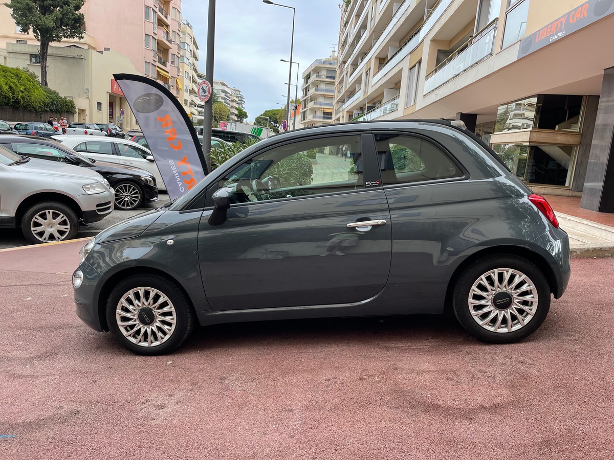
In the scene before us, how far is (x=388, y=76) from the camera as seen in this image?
104 ft

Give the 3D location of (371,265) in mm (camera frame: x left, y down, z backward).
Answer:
(-479, 262, -3457)

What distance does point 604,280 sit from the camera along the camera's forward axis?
532 centimetres

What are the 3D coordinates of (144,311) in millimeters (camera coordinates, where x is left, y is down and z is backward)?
(1270, 638, -3621)

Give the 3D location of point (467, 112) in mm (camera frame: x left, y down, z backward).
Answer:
(-6784, -4988, -19594)

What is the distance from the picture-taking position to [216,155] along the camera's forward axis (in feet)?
40.6

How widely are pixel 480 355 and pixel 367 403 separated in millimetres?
1088

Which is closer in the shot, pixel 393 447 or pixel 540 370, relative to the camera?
pixel 393 447

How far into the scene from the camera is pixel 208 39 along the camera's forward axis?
1079 cm

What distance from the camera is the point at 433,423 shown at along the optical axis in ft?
8.61

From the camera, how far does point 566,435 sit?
8.06 ft

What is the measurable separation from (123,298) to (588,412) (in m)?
3.24

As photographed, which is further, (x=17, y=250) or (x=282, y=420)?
(x=17, y=250)

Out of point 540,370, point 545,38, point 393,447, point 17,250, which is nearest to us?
point 393,447

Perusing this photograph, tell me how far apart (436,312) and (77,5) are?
47.1 meters

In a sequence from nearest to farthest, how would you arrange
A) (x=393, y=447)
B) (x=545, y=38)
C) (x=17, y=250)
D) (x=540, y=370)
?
(x=393, y=447)
(x=540, y=370)
(x=17, y=250)
(x=545, y=38)

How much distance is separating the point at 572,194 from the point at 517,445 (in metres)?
14.8

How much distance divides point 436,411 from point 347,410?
1.74ft

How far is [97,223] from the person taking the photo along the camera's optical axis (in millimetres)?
9586

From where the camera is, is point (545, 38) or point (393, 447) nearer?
point (393, 447)

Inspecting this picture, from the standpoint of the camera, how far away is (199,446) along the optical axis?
2506 mm

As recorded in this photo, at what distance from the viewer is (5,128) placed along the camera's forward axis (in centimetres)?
2483

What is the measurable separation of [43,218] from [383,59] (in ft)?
118
